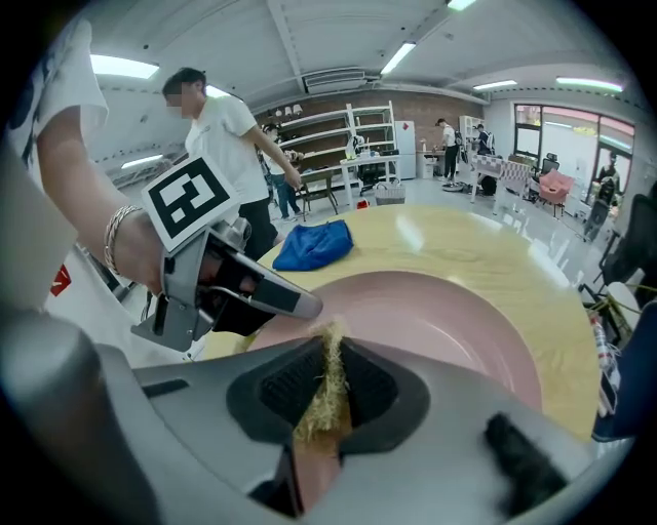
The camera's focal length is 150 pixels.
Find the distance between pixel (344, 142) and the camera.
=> ~3.542 meters
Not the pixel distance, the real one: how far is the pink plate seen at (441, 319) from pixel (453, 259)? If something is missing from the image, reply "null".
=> ~0.110 meters
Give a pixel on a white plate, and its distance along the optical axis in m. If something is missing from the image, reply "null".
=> null
